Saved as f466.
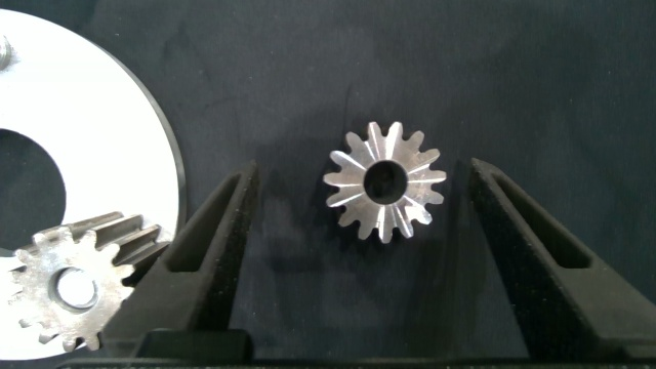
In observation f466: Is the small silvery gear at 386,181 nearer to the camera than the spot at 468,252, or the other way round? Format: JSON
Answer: {"result": "small silvery gear at 386,181"}
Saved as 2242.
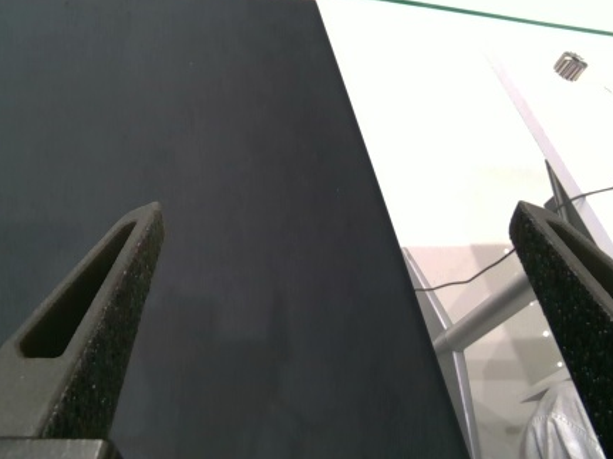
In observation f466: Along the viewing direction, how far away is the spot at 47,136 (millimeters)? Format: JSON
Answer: {"result_mm": 128}
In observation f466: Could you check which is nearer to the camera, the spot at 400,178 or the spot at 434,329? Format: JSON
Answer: {"result": "spot at 400,178"}
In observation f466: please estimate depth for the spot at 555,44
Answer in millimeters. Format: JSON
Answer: {"result_mm": 132}
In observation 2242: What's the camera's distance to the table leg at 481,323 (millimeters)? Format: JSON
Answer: {"result_mm": 1018}
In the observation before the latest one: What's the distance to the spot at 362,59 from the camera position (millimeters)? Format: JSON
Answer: {"result_mm": 133}
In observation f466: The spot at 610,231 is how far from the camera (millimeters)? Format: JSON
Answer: {"result_mm": 141}
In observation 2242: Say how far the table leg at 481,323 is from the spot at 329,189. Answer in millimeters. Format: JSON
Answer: {"result_mm": 658}
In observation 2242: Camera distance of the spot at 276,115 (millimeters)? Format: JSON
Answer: {"result_mm": 573}
